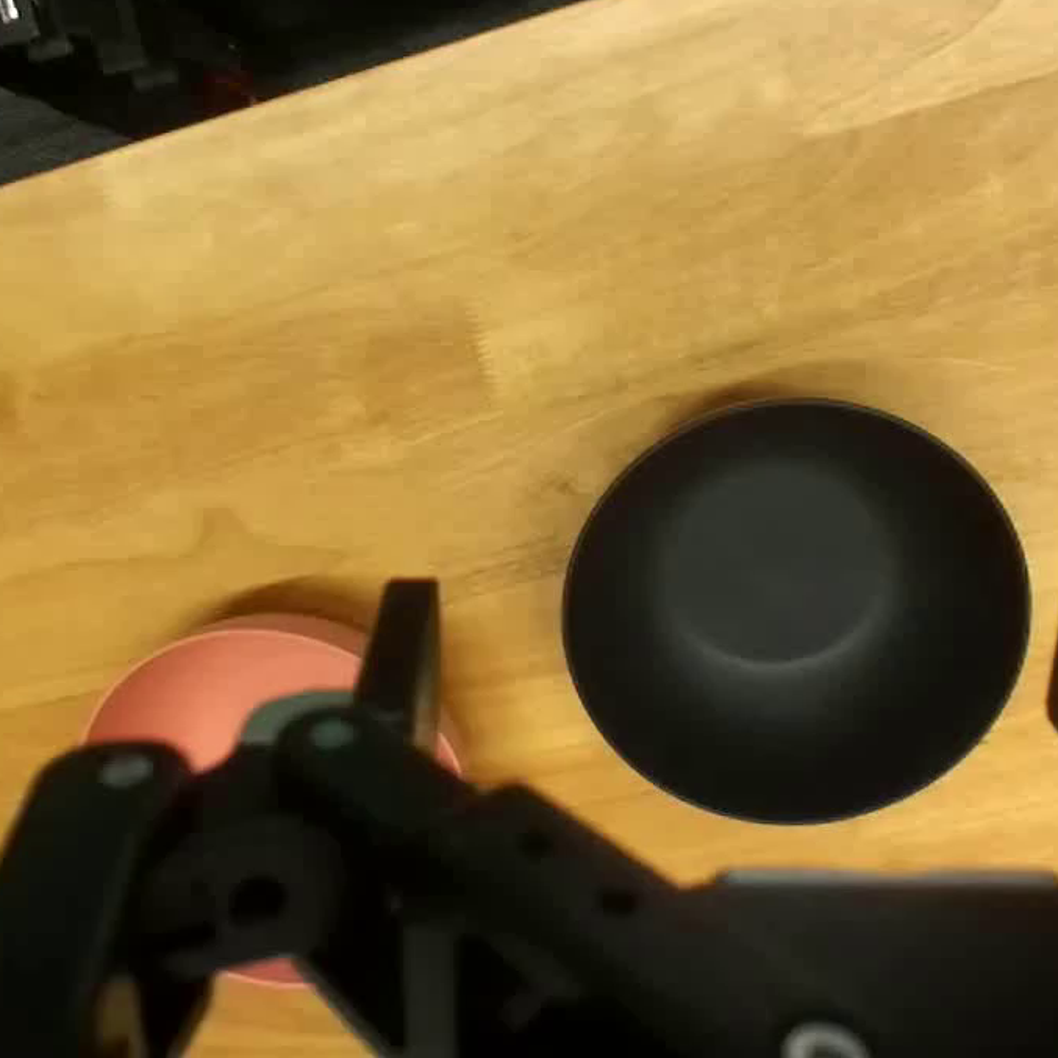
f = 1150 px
Measured across, the black bowl comes to 17.2 cm.
The black bowl is at a depth of 48.2 cm.
